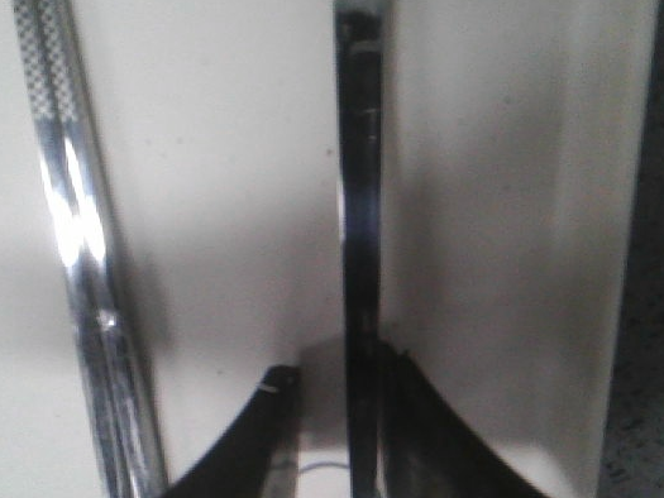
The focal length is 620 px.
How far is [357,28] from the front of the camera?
104 mm

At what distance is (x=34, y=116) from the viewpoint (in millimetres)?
111

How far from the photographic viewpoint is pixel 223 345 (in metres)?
0.126

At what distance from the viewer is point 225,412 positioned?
13.1cm

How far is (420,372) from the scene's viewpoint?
109mm

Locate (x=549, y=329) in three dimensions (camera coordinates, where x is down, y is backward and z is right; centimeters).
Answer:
(1.6, -12.3, 4.3)

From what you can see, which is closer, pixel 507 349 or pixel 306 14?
pixel 306 14

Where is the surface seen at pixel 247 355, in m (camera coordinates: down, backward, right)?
(0.022, -0.126, -0.017)

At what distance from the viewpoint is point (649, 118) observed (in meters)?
0.112

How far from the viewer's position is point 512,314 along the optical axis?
0.401 feet

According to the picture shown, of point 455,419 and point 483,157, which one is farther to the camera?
point 483,157

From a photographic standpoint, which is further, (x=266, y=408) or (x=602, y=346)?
(x=602, y=346)

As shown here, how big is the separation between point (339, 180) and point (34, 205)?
0.057 m

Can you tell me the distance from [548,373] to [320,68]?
75 millimetres

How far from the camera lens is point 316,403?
0.425 ft

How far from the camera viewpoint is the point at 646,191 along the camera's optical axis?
0.380ft

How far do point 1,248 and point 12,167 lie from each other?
16 mm

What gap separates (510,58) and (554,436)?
0.253 feet

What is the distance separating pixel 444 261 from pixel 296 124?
0.038 meters

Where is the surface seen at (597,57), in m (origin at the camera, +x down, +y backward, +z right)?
(-0.032, -0.106, 0.045)

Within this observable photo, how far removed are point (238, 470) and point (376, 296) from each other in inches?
1.91
